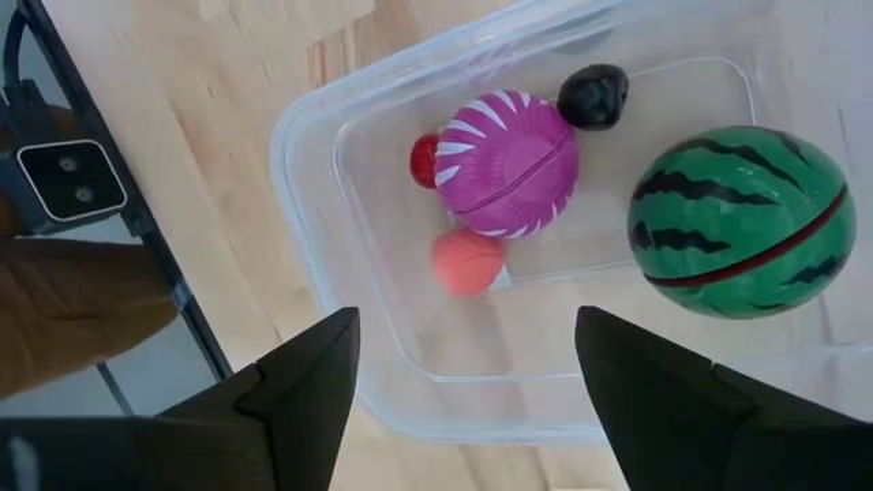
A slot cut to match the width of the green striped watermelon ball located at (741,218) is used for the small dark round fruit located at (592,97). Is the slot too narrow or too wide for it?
too wide
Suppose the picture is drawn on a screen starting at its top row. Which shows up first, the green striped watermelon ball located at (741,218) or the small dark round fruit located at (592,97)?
the small dark round fruit
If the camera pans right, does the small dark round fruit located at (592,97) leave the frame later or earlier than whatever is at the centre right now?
later
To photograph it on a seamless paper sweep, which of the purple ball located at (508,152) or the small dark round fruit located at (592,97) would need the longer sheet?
the purple ball
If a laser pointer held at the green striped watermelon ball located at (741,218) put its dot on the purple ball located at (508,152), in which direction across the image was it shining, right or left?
left
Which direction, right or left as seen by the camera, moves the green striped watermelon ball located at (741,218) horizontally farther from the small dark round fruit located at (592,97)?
right
